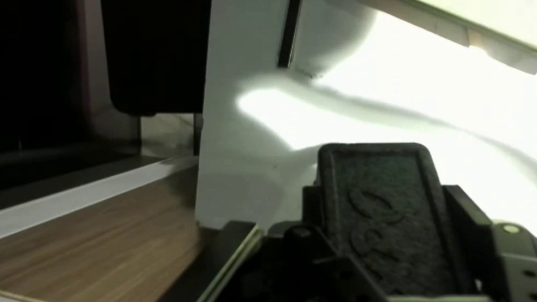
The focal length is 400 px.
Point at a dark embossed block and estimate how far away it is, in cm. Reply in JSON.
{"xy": [396, 232], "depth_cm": 14.3}
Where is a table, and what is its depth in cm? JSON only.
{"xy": [244, 136], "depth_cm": 33.1}
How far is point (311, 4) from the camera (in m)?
0.312
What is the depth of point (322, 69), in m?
0.310
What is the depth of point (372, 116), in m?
0.299
